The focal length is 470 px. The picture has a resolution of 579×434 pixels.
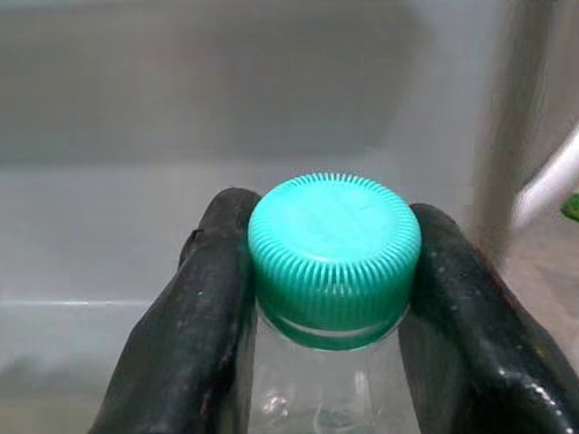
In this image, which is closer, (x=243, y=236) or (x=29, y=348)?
(x=243, y=236)

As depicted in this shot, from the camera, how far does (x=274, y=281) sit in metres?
0.07

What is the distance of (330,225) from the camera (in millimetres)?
79

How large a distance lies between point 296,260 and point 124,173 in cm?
18.6

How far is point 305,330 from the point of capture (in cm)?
7.8

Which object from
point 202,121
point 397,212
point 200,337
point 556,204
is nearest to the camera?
point 200,337

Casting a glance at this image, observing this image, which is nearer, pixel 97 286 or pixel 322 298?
pixel 322 298

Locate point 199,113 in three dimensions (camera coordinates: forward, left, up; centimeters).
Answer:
(21.1, 4.1, 4.8)

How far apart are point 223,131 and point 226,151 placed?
11 mm

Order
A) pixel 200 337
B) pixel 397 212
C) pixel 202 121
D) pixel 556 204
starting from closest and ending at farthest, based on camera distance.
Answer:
1. pixel 200 337
2. pixel 397 212
3. pixel 202 121
4. pixel 556 204

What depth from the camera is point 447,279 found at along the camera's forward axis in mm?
70

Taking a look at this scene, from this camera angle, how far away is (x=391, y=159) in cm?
20.8

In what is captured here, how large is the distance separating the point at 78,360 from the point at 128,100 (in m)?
0.15

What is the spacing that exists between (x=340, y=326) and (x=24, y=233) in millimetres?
253

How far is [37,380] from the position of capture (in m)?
0.26

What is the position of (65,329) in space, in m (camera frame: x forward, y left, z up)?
(0.280, 0.136, -0.068)

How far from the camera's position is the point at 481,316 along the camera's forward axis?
2.46 inches

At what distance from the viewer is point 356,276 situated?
73 mm

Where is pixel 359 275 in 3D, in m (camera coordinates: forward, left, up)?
(0.073, -0.011, -0.009)

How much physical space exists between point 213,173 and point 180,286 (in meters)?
0.17

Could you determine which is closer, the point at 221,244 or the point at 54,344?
the point at 221,244

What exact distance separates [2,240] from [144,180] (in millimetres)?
109

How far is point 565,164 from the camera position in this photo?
28.1 centimetres
